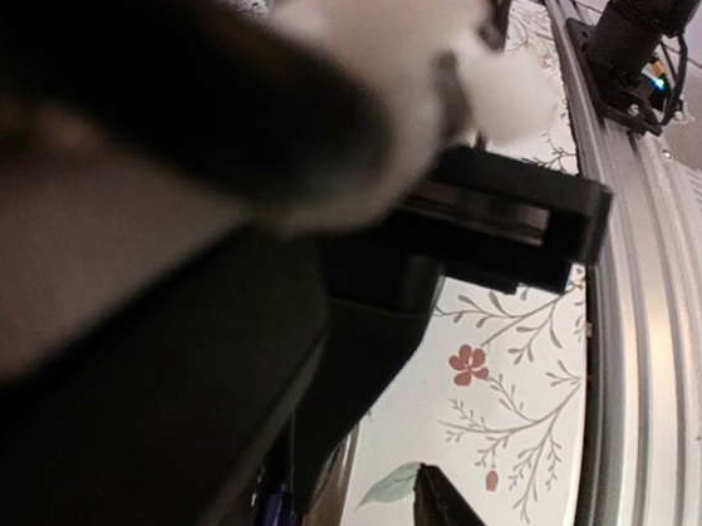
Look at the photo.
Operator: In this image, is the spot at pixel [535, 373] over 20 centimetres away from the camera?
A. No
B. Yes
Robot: A. No
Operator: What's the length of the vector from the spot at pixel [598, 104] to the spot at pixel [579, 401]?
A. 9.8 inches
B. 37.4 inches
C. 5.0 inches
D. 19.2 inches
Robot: A. 9.8 inches
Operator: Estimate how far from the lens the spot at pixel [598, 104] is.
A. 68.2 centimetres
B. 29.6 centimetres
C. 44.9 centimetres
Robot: B. 29.6 centimetres
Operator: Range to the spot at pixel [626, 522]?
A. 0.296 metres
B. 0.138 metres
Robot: B. 0.138 metres
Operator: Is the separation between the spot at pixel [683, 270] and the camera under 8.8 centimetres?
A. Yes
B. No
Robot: B. No
